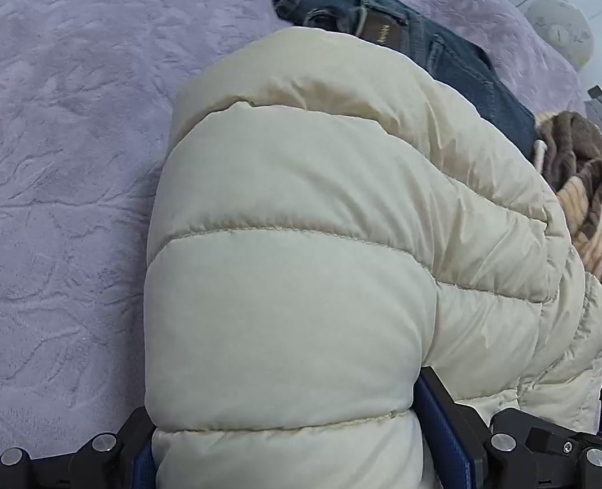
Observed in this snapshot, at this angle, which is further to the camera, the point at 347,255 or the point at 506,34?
the point at 506,34

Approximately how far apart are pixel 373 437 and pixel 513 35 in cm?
86.2

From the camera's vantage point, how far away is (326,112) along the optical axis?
0.347 feet

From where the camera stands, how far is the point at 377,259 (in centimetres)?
9.1

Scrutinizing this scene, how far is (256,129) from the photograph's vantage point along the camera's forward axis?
97mm

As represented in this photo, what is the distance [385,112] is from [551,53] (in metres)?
0.950

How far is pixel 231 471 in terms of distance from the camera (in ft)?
0.210

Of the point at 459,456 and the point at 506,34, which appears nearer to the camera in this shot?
the point at 459,456

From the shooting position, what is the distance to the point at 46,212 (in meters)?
0.144

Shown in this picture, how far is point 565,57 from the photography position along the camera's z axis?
4.321ft

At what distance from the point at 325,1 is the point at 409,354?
397mm

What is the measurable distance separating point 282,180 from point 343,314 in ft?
0.123

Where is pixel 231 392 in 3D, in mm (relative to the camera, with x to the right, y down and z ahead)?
(-16, 33, 71)

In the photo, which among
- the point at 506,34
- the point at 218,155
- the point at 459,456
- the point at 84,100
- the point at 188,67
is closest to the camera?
the point at 459,456

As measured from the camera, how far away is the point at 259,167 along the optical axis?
91 millimetres

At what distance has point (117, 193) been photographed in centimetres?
17.0

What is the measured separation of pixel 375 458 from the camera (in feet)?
0.234

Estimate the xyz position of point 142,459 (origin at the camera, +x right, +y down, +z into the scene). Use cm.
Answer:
(-4.0, 5.2, 6.7)

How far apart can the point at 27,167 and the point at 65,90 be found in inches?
2.43

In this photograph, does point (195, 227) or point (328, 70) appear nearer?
point (195, 227)

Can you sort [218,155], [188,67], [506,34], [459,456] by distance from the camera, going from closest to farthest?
[459,456] → [218,155] → [188,67] → [506,34]

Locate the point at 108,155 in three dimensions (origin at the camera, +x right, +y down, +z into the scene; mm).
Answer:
(-110, -53, 173)

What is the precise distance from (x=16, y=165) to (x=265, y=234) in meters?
0.162
